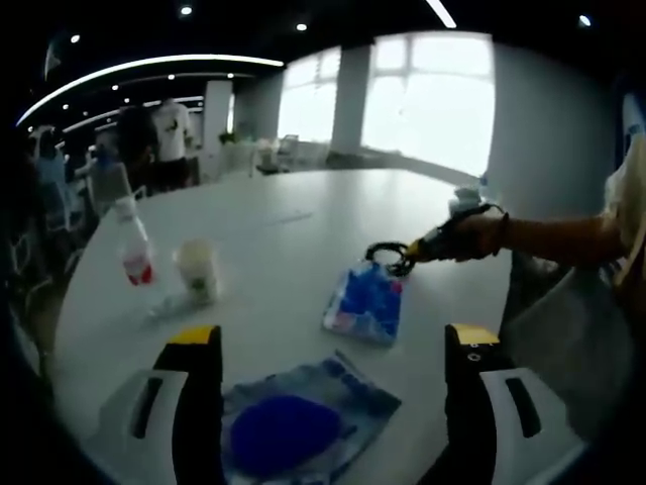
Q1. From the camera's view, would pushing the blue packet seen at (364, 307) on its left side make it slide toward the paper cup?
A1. no

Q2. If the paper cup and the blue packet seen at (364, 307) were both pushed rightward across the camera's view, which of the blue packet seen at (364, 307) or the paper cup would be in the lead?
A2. the blue packet

